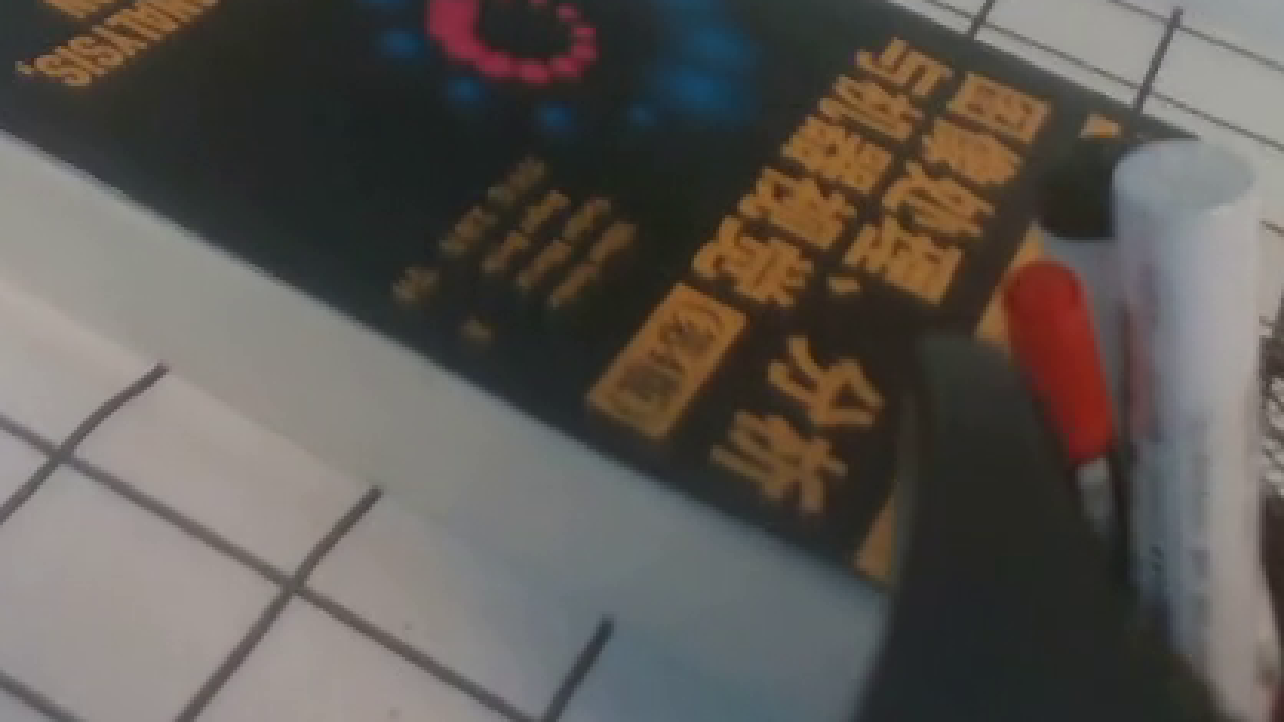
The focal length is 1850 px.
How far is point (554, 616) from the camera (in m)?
0.32
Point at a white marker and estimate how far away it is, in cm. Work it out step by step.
Position in the image: (1193, 339)
Edges: (1131, 443), (1260, 438)
Size in the image = sqrt((1260 - 1131)^2 + (443 - 438)^2) = 129 px
Actual size: about 1.5 cm
Distance = focal length * actual size / size in the image = 1850 * 1.5 / 129 = 21.5 cm
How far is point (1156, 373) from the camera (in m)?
0.20
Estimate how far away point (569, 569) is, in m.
0.32
